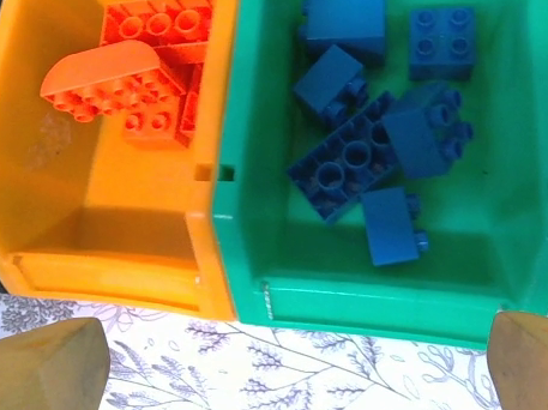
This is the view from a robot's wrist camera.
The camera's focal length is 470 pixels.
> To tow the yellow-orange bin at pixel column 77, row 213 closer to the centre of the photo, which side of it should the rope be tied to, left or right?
Right
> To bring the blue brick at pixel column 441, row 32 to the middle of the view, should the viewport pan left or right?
Right
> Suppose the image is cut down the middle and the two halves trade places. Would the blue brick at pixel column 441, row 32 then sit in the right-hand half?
No
